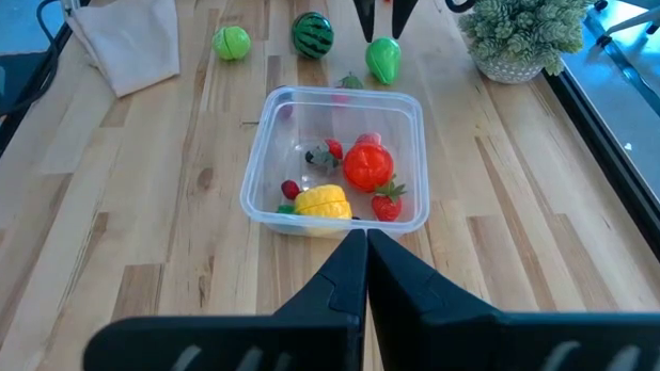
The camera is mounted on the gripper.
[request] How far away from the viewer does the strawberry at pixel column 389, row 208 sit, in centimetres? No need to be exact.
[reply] approx. 36cm
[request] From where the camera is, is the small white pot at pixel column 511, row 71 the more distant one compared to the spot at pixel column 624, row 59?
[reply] nope
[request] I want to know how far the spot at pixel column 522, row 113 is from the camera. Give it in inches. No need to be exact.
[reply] approx. 18in
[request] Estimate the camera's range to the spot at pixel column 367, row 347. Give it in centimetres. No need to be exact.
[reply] approx. 30cm
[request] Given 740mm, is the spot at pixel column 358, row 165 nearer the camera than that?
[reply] yep
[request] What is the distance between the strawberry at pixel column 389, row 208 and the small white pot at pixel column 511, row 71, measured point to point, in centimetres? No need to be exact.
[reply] approx. 27cm
